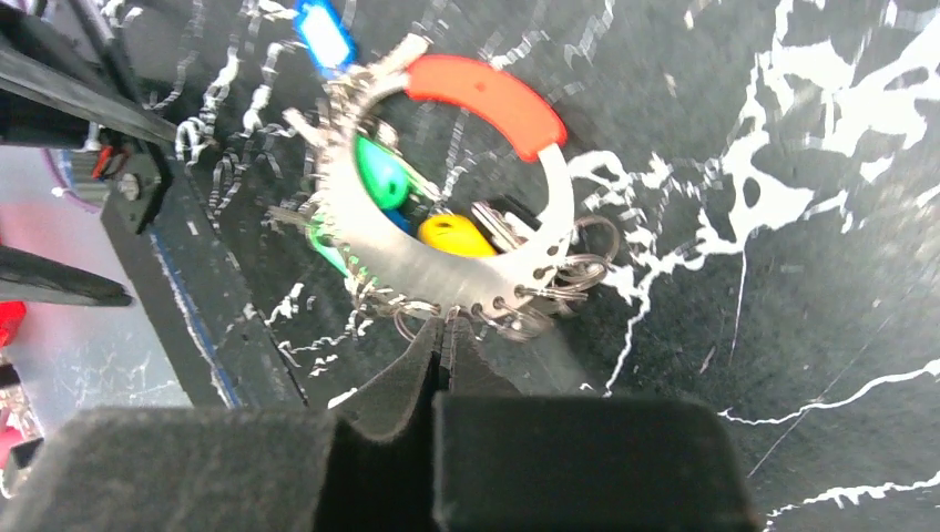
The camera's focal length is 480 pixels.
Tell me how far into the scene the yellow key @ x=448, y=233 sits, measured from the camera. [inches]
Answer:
7.6
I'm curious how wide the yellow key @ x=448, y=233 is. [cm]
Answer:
1.5
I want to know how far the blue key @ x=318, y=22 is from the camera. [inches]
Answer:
8.9
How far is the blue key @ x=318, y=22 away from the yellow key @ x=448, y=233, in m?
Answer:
0.125
